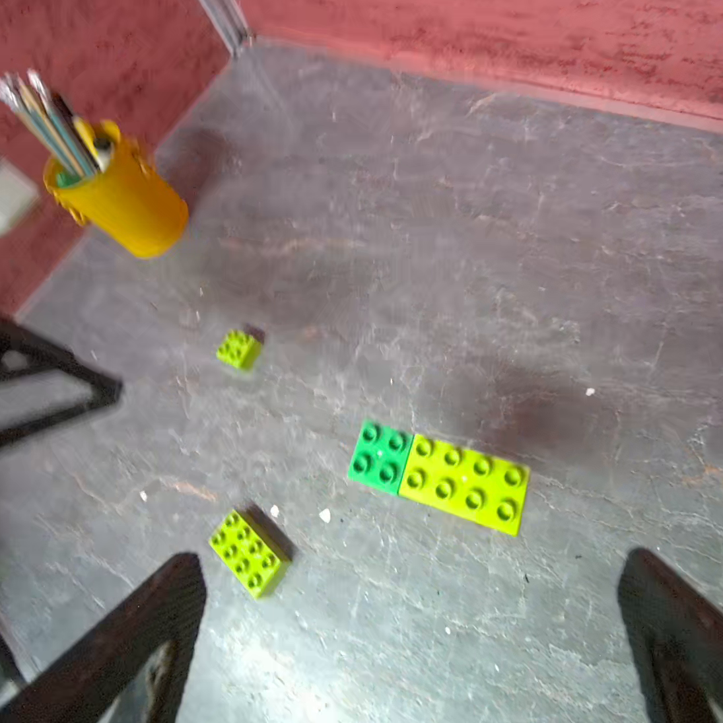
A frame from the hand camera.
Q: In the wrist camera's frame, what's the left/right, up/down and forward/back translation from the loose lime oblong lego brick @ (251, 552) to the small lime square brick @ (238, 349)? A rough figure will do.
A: Left by 4 cm / up by 15 cm / forward by 9 cm
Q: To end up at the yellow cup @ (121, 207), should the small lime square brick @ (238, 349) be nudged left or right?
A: Left
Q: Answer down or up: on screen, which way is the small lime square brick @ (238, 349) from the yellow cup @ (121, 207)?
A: Down
